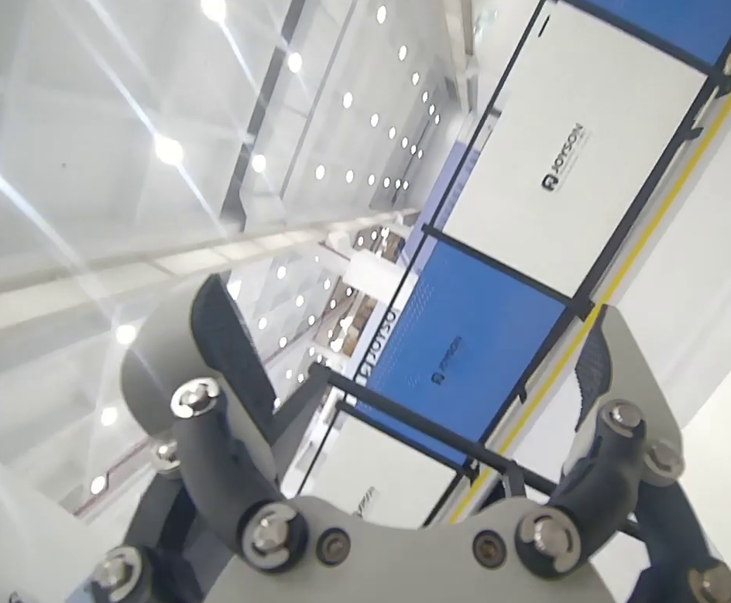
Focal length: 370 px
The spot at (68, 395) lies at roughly 7.5 meters from the camera.
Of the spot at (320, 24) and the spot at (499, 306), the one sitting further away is the spot at (320, 24).
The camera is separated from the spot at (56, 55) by 5.0 meters.
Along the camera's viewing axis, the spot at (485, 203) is 2.2 meters out.
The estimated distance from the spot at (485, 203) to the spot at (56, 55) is 6.3 meters.
